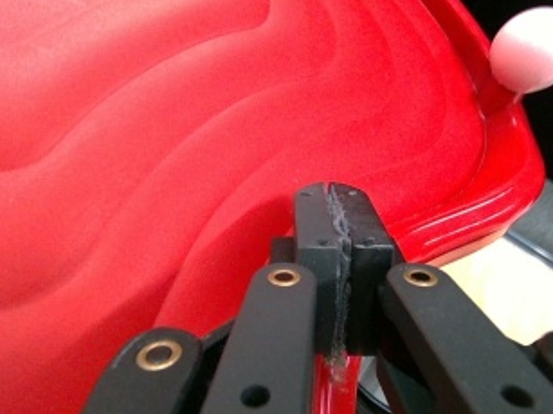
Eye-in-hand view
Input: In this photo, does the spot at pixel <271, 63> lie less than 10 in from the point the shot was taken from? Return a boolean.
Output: true
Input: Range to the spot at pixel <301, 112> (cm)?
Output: approximately 18.2 cm
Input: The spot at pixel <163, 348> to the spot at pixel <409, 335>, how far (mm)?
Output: approximately 40 mm
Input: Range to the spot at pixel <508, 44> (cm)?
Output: approximately 15.9 cm
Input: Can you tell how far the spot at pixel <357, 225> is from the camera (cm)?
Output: approximately 9.0 cm
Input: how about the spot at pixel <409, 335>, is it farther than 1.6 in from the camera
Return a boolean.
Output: true
